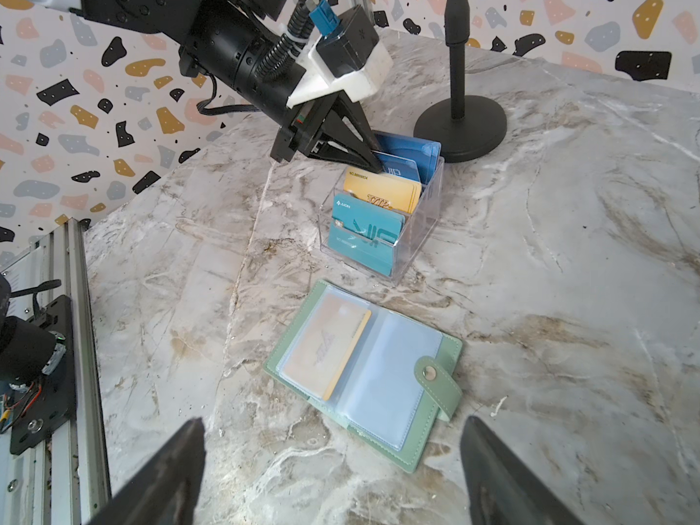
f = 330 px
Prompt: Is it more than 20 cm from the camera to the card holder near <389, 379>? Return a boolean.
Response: True

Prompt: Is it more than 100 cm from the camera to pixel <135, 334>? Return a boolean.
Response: False

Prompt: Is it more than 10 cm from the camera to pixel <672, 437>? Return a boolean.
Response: True

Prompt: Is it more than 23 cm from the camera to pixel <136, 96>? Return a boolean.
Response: True

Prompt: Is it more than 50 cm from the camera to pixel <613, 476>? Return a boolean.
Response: False

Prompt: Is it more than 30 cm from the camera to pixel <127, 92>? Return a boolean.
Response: True

